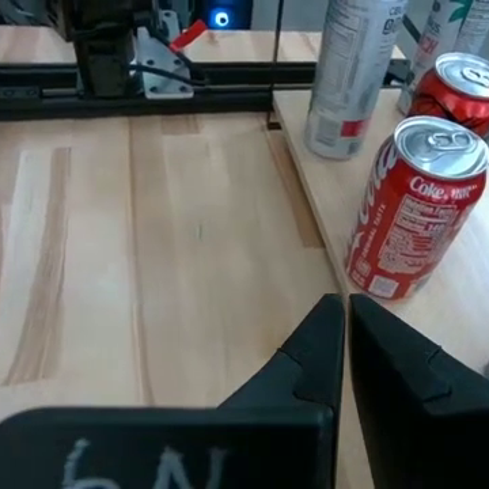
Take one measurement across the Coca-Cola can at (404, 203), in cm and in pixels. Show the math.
Real size ≈ 6.0 cm
Endpoints: (367, 185), (458, 231)
Apparent size = √((458 − 367)² + (231 − 185)²) = 102 px
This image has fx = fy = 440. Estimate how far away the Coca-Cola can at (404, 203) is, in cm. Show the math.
Depth = focal length × real size / apparent size = 440 × 6.0 / 102 = 25.9 cm
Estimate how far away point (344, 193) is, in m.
0.39
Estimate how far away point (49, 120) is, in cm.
45.1
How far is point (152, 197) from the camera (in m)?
0.41
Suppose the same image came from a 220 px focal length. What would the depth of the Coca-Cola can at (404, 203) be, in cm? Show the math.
Depth = focal length × real size / apparent size = 220 × 6.0 / 102 = 12.9 cm
